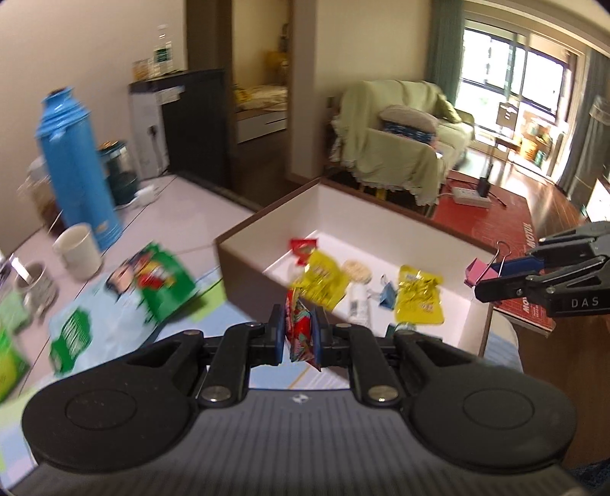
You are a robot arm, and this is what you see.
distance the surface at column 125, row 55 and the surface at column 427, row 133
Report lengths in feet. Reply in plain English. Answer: The surface at column 125, row 55 and the surface at column 427, row 133 are 6.4 ft apart.
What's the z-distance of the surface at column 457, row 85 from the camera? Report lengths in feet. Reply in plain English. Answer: The image puts the surface at column 457, row 85 at a depth of 10.8 ft.
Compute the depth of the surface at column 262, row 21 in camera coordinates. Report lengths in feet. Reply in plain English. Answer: Judging by eye, the surface at column 262, row 21 is 10.8 ft from the camera.
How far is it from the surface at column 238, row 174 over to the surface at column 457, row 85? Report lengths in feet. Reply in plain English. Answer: The actual distance between the surface at column 238, row 174 and the surface at column 457, row 85 is close to 11.5 ft.
